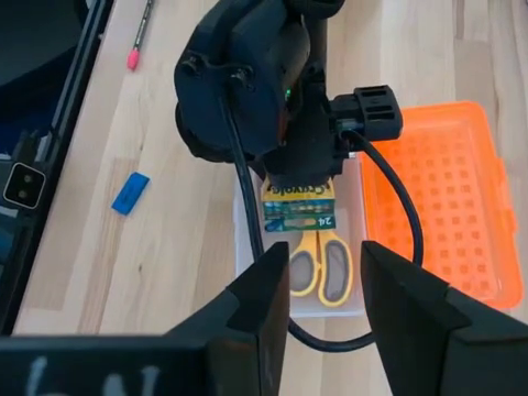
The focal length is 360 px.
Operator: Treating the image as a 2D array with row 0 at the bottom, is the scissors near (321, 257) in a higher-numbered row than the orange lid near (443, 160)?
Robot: No
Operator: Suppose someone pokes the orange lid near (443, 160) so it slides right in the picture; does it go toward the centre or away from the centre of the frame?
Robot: Away from the centre
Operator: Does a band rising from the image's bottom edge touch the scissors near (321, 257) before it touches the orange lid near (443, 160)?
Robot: Yes
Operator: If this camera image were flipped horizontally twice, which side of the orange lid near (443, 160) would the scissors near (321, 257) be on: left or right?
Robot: Left
